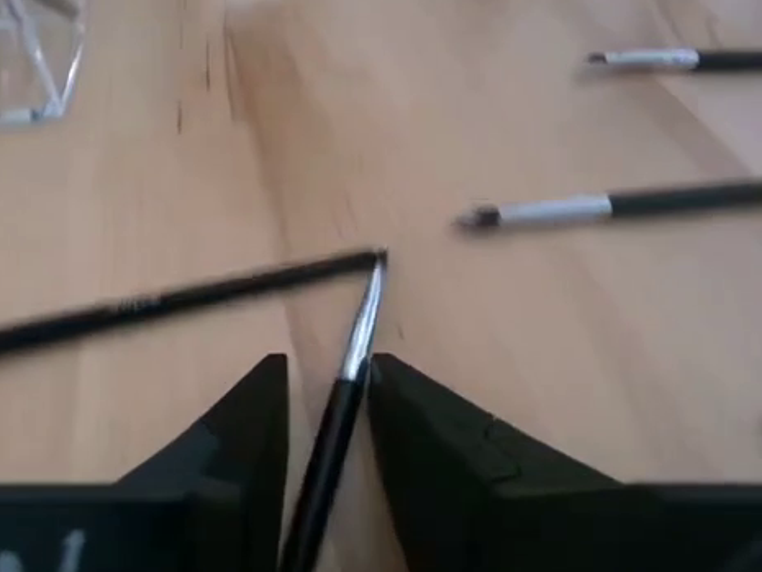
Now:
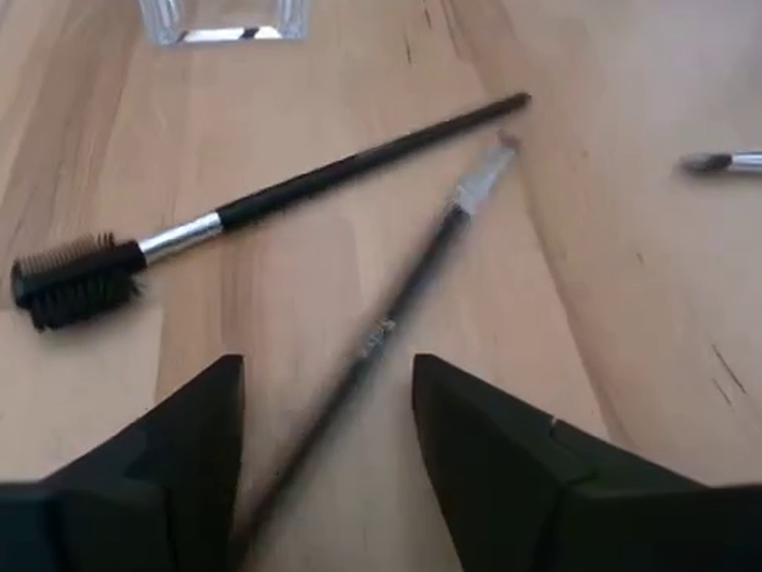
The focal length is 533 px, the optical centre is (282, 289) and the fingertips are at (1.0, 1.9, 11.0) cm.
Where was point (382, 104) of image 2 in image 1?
[145, 188]
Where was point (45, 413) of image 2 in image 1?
out of view
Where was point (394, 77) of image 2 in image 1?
[162, 153]
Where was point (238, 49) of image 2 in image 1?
out of view
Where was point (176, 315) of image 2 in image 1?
out of view
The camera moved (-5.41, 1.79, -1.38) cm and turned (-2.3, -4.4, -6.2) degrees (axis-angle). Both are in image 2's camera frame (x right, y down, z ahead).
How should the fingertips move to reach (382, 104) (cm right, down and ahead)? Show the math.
In image 1: (145, 188)
Lens distortion: small
Corrected for the turn = (145, 188) rotated by (2.3, 4.4, 6.2) degrees = (199, 156)
Parallax in x = 199 − 382 = -183 px
Pixels from centre = 199 − 282 = -83 px
Depth = (focal length × move right − pixels from centre × move ahead) ÷ parallax = (533 × (-5.41) − (-83) × (-1.38)) ÷ (-183) = (-2883.53 − 114.54) ÷ (-183) = -2998.07 ÷ (-183) = 16.4 cm
Right of the camera = (x − centre x) × depth ÷ focal length = (382 − 282) × 16.4 ÷ 533 = 3.1 cm
Down from the camera = (y − centre y) × depth ÷ focal length = (104 − 289) × 16.4 ÷ 533 = -5.7 cm
Offset = (right, down, depth) − fingertips = (3.1, -5.7, 16.4) − (1.0, 1.9, 11.0) = (2.1, -7.6, 5.4) cm
Would closing now pinch that exact spot? no
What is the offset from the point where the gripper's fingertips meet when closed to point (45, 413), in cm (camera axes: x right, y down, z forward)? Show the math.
In image 1: out of view, so can't triangulate
Depth by eye ≈ 10.9 cm
Right of the camera = (x − centre x) × depth ÷ focal length = (45 − 282) × 10.9 ÷ 533 = -4.8 cm
Down from the camera = (y − centre y) × depth ÷ focal length = (413 − 289) × 10.9 ÷ 533 = 2.5 cm
Offset = (right, down, depth) − fingertips = (-4.8, 2.5, 10.9) − (1.0, 1.9, 11.0) = (-5.8, 0.6, -0.1) cm
Would closing now pinch that exact spot? no
